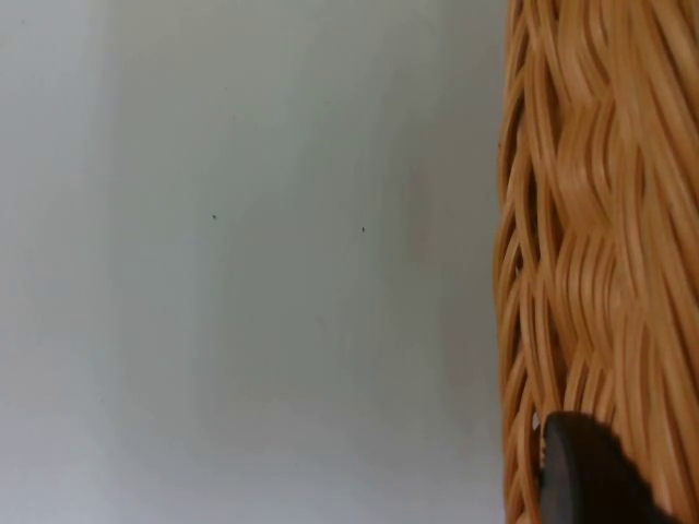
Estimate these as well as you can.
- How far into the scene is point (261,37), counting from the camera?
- 236 mm or so.
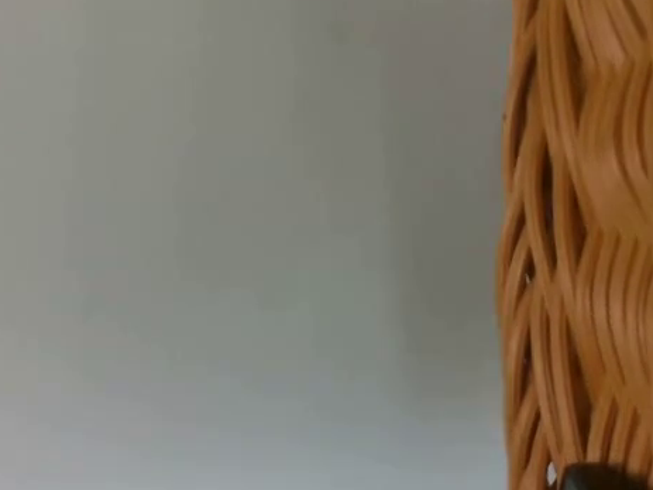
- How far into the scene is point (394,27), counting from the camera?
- 266 mm or so.
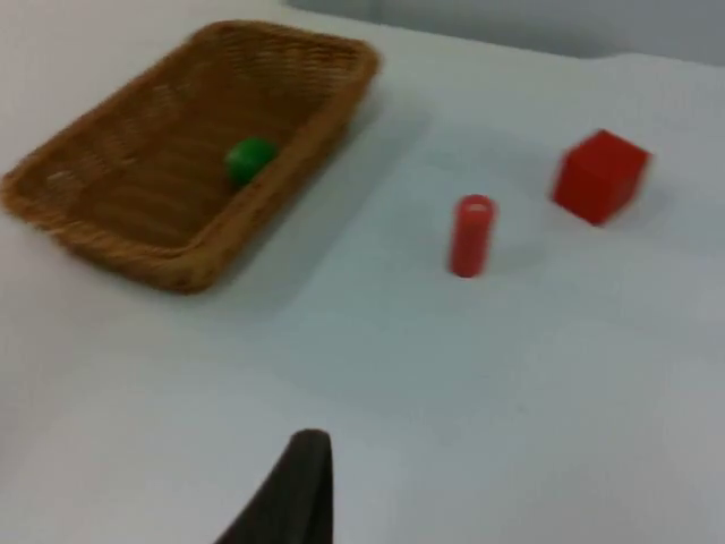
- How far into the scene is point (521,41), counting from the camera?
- 782 mm or so.
